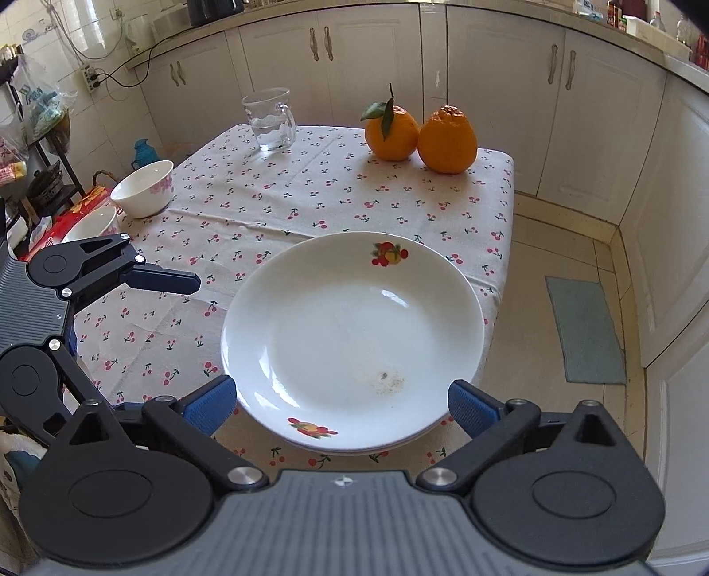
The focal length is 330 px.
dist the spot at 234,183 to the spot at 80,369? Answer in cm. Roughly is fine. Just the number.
39
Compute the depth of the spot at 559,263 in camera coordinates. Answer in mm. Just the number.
972
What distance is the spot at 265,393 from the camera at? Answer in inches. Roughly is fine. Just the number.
8
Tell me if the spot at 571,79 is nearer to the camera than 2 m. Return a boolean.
True
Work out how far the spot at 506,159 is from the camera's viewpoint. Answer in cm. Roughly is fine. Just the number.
42
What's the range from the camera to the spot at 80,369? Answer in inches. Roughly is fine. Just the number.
5
